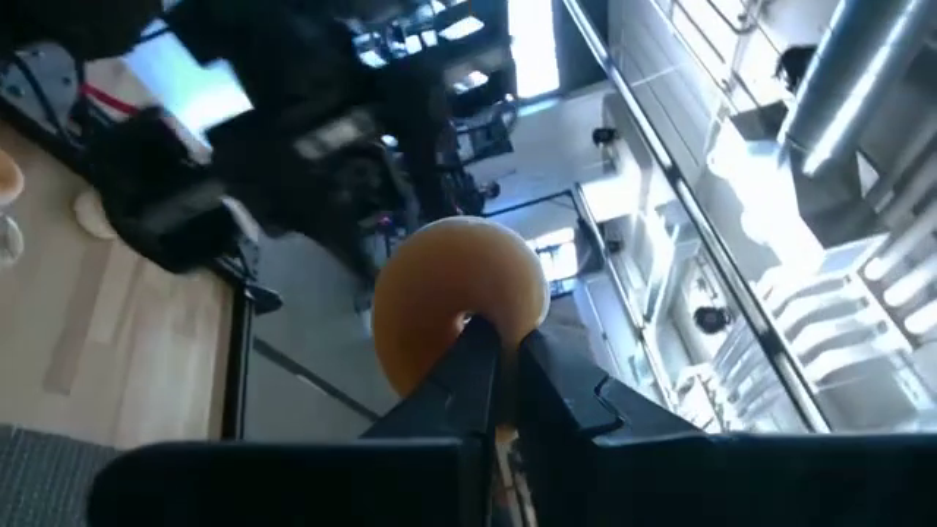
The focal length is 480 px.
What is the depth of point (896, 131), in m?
2.633
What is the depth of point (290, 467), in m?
0.035
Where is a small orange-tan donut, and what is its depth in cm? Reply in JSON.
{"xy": [463, 270], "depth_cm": 9.8}
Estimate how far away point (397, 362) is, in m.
0.102
